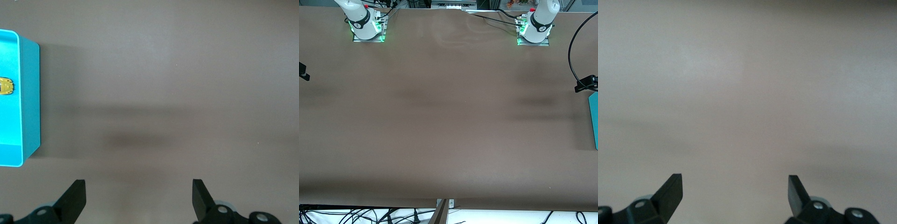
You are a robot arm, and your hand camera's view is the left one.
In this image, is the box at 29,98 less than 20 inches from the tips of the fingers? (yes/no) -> yes
